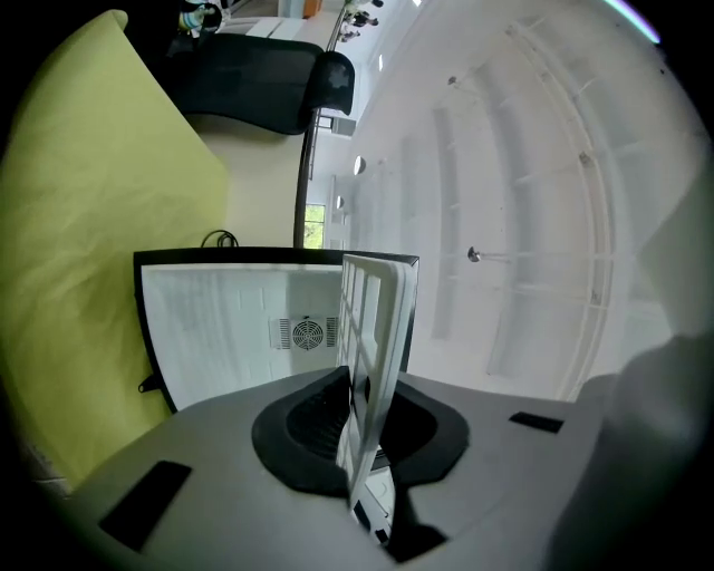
Please report the distance between the lens and the spot at (456, 370). (Unit: m) Round it.
2.4 m
Find the depth of the spot at (456, 210). (Unit: m) Round it.
2.3 m
Give the depth of the spot at (445, 162) relative to the camera. (Unit: m) Round it.
2.4 m
Given the spot at (399, 350) and the spot at (500, 190), return the one closer to the camera.
the spot at (399, 350)
Pick the farther one: the spot at (489, 370) or the spot at (441, 328).
the spot at (441, 328)
The spot at (500, 190) and the spot at (456, 210): distance? (Unit: m) Round it.
0.7 m
